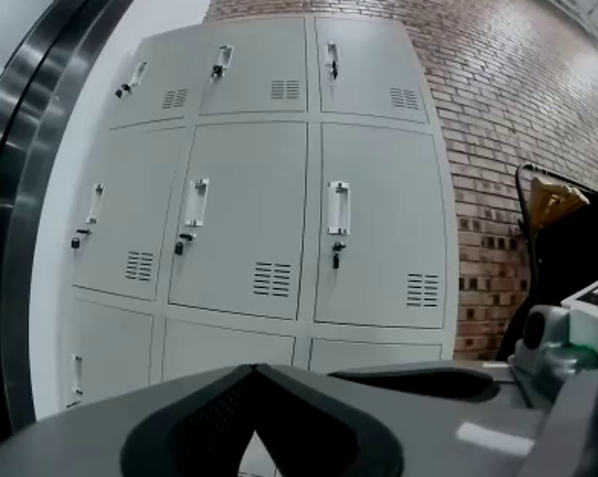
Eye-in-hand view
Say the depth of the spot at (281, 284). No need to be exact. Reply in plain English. Looking through the camera, the spot at (281, 284) is about 41 cm away.
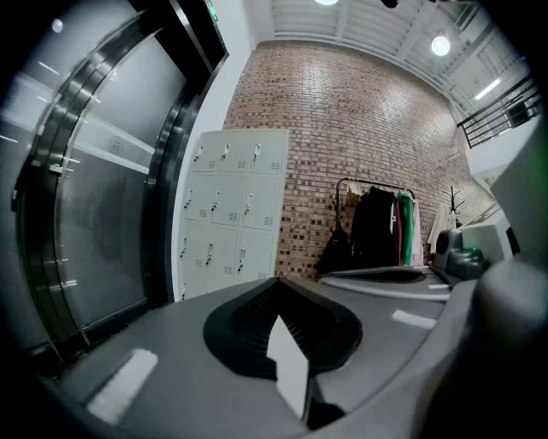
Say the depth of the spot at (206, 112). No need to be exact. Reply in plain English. Looking through the camera, the spot at (206, 112) is about 109 cm away.
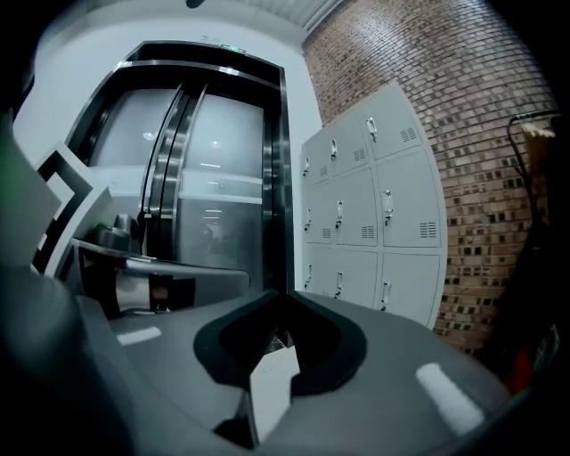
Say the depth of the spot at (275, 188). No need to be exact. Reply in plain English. Looking through the camera, the spot at (275, 188) is about 116 cm away.
